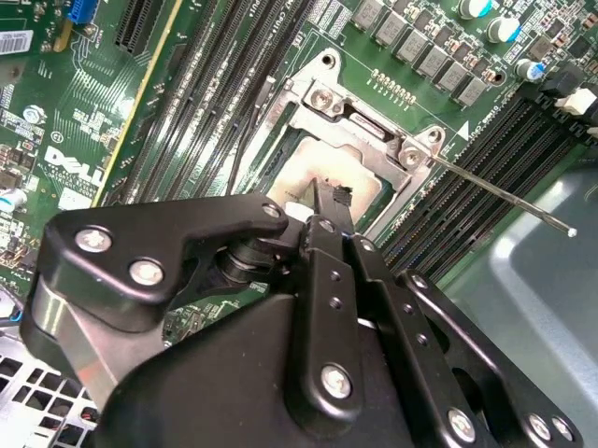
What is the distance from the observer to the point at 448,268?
0.192 metres

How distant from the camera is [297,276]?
0.100m

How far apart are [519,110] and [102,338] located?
0.546 feet

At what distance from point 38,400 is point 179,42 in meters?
0.231

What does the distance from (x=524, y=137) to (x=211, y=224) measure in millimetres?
140

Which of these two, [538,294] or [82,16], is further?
[538,294]

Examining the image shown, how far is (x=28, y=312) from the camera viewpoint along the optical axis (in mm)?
74

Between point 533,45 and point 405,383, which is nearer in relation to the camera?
point 405,383

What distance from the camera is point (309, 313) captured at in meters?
0.077

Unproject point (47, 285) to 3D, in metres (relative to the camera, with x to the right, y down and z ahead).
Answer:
(-0.046, 0.012, 0.067)

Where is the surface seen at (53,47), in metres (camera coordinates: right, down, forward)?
(-0.086, -0.062, 0.129)

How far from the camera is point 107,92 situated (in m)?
0.150

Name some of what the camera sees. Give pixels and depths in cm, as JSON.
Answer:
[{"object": "thin locking lever", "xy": [505, 194], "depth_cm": 11.7}]

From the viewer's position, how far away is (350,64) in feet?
0.477

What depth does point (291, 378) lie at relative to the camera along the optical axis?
65 millimetres

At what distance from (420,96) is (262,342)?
0.406 ft

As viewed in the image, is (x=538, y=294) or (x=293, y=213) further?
(x=538, y=294)

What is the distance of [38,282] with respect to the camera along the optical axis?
0.069 metres
